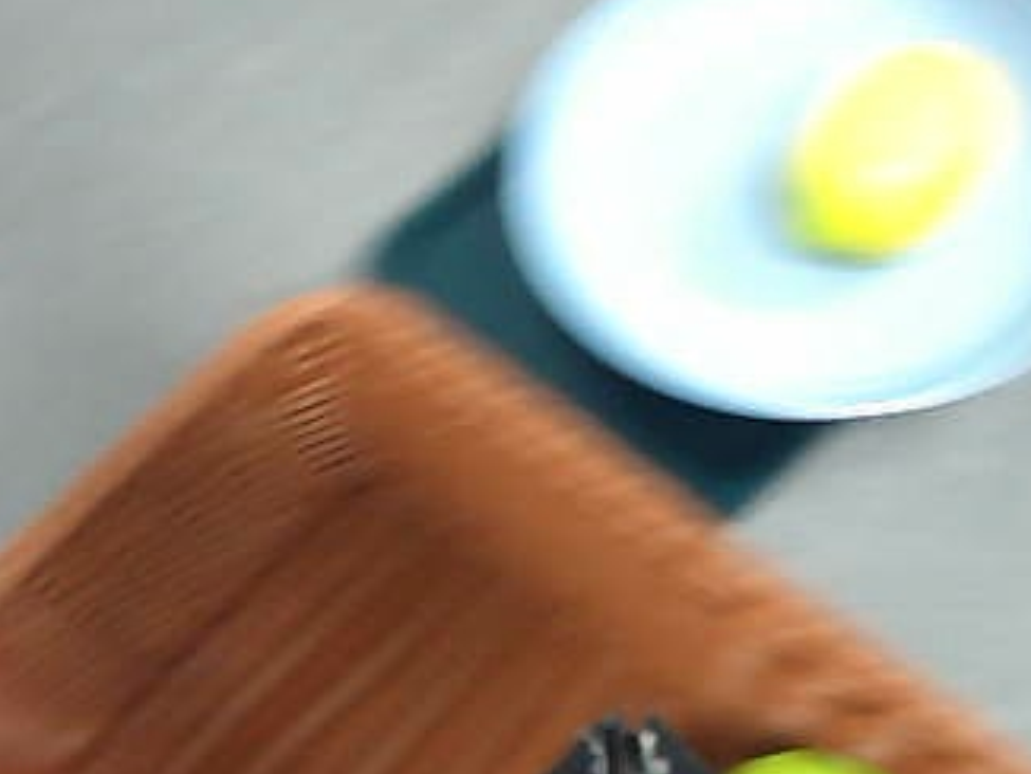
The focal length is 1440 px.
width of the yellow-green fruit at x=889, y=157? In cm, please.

approx. 5.5 cm

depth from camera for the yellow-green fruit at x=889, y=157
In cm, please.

approx. 44.0 cm

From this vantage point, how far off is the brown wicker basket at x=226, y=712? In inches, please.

approx. 17.1 in

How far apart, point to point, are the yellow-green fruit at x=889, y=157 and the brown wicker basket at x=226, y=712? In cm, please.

approx. 26.2 cm

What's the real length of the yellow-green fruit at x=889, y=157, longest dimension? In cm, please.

approx. 8.0 cm

